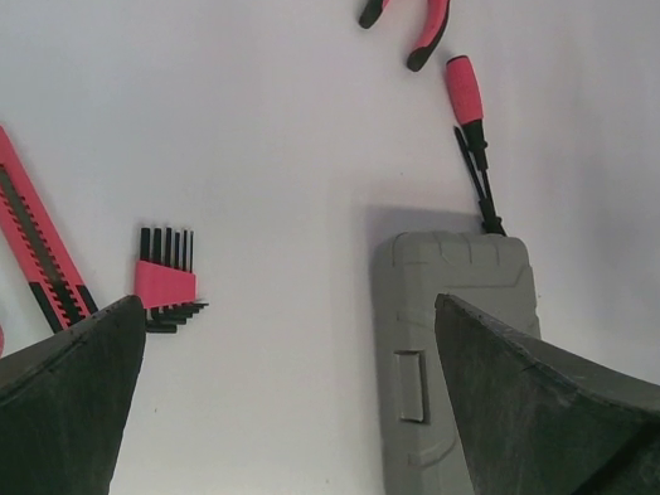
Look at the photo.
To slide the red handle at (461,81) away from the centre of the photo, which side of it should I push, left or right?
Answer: Left.
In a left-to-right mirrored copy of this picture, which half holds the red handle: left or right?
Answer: Left.
